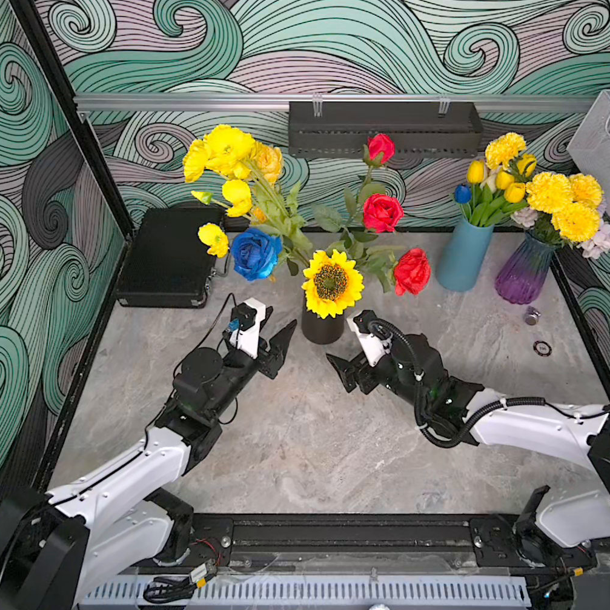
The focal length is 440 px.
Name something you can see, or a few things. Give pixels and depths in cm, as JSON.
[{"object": "teal ceramic vase", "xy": [461, 264], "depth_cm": 102.4}, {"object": "yellow tulip bouquet", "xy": [483, 198], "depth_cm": 89.3}]
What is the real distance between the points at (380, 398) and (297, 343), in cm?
22.3
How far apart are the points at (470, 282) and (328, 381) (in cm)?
43.8
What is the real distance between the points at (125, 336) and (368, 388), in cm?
59.5
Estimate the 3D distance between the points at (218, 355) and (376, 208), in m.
0.306
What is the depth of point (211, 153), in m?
0.589
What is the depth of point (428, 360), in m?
0.629
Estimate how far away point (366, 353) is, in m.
0.736
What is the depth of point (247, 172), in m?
0.641
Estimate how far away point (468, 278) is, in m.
1.081
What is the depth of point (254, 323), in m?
0.672
